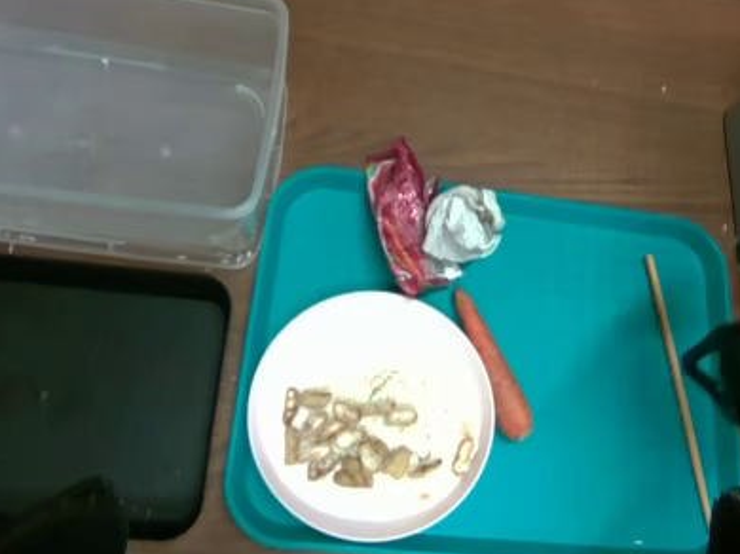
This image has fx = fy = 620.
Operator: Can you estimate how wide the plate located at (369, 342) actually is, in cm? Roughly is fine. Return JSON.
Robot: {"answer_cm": 19}
